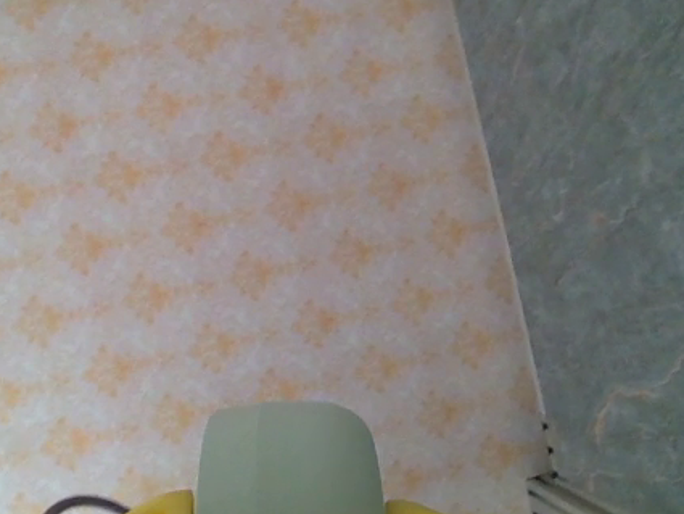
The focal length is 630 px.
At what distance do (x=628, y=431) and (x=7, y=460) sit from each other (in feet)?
2.11

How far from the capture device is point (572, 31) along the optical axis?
0.52 m

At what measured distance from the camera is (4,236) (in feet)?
2.27

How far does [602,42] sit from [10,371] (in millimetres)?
666

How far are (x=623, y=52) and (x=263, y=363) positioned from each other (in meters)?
0.48

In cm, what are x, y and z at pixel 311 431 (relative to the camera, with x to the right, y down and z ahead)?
(-0.5, 2.6, 9.2)

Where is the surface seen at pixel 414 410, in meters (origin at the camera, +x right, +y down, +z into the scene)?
(0.088, 0.188, 0.768)

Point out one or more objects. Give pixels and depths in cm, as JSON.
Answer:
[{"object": "patterned wall", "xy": [111, 203], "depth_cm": 71.7}]

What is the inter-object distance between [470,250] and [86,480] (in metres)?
0.53

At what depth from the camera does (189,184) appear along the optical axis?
2.414 ft

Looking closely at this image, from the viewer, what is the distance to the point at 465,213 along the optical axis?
31.42 inches

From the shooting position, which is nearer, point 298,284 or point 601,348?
point 601,348

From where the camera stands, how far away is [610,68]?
0.49m

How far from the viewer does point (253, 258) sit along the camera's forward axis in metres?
0.74

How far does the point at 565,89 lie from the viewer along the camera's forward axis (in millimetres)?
548

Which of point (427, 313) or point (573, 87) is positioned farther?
point (427, 313)

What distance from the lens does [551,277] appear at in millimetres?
632

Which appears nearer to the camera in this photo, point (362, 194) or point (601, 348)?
point (601, 348)
